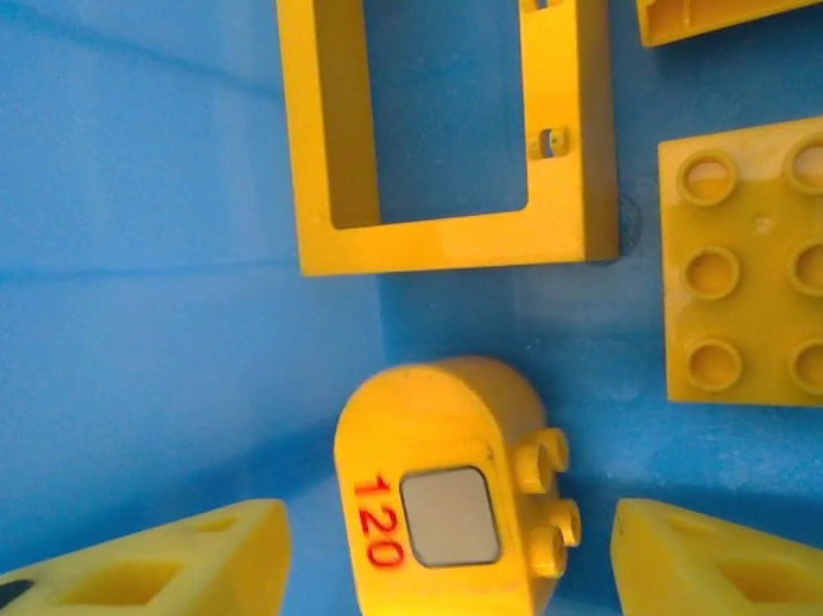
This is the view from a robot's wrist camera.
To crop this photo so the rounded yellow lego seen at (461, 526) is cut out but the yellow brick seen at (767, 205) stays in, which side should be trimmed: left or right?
Left.
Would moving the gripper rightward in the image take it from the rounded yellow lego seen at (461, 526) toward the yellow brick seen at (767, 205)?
Yes.
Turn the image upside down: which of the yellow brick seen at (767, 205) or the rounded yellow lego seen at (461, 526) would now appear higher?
The rounded yellow lego.
